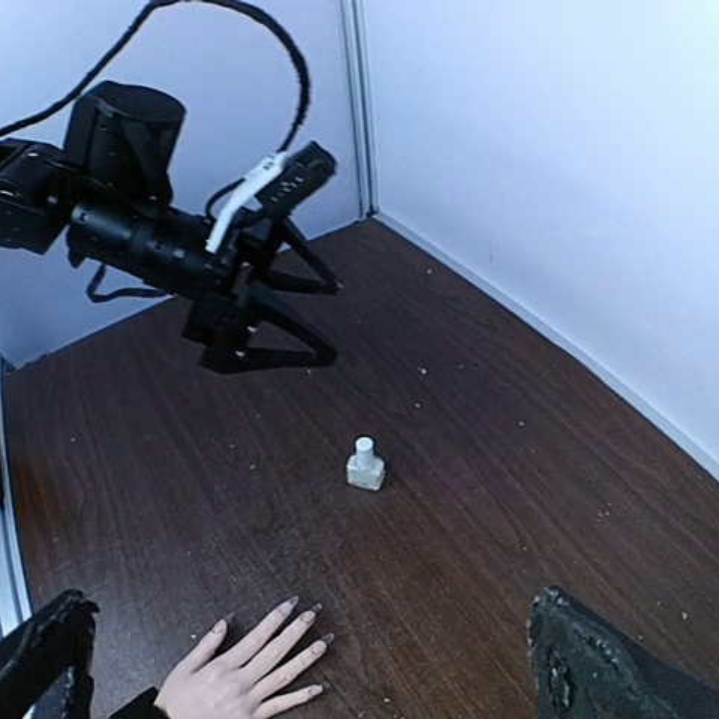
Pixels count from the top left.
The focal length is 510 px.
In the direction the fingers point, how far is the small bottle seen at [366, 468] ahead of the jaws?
About 339mm.
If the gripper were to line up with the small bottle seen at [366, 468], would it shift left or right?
Going by the photo, right.
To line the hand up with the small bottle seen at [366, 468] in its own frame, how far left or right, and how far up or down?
Move the gripper 57mm right and 207mm down.
